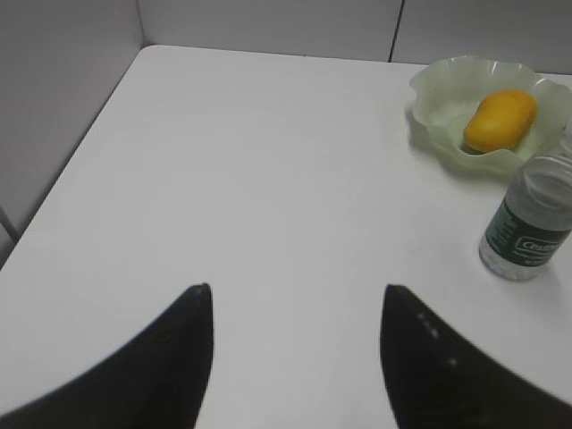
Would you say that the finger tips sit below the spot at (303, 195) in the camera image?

Yes.

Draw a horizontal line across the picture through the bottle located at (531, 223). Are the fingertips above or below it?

The fingertips appear below the bottle located at (531, 223) in the picture.

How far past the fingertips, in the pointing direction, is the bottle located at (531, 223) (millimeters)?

240 mm.

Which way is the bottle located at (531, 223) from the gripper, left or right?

Confirmed: right.

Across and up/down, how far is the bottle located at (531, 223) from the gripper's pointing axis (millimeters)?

It's 201 mm to the right and 77 mm down.

